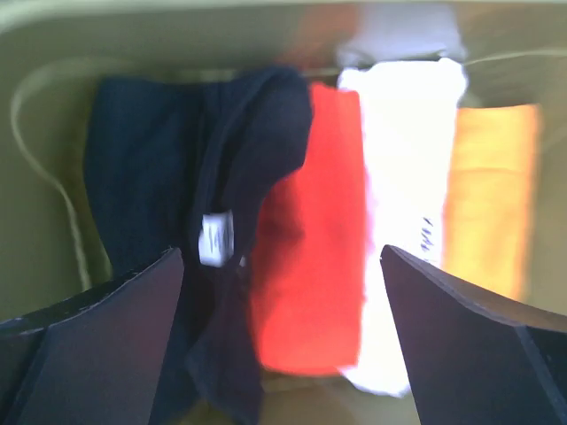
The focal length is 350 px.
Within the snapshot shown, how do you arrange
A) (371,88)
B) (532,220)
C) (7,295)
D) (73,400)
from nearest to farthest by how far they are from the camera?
(73,400) < (7,295) < (371,88) < (532,220)

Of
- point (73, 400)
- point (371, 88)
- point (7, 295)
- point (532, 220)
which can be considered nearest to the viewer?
point (73, 400)

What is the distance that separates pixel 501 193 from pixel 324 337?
0.197 meters

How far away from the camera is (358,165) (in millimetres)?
247

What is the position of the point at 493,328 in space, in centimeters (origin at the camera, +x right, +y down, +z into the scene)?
(4.4, 2.4, 7.3)

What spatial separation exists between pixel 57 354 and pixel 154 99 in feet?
0.601

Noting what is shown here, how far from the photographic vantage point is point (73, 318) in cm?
7.8

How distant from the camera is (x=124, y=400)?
0.317 feet

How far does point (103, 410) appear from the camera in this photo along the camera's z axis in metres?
0.086

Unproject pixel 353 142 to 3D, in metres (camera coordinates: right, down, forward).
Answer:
(0.049, -0.053, 0.245)

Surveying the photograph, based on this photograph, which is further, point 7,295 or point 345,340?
point 345,340

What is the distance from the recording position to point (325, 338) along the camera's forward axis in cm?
25.8

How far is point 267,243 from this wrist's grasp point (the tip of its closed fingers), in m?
0.103

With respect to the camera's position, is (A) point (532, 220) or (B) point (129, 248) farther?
(A) point (532, 220)

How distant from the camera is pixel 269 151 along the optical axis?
204 millimetres

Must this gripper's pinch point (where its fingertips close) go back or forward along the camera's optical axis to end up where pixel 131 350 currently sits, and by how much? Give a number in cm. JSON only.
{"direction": "back", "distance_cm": 4.9}

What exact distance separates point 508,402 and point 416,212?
199mm

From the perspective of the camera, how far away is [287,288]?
0.248 metres

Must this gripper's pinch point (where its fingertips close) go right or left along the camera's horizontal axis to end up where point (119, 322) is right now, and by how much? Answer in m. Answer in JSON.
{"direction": "left", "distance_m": 0.044}

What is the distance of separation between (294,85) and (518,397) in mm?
187

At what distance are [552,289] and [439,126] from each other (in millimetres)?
244

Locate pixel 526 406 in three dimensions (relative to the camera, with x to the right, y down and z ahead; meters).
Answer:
(0.047, 0.037, 0.066)

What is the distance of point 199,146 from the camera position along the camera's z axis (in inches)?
8.66

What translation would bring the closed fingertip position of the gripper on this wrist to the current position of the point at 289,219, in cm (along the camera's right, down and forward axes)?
(0.5, -1.6, 9.2)

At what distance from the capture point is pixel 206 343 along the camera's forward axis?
0.221 metres

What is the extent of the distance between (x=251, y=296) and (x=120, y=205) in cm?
11.0
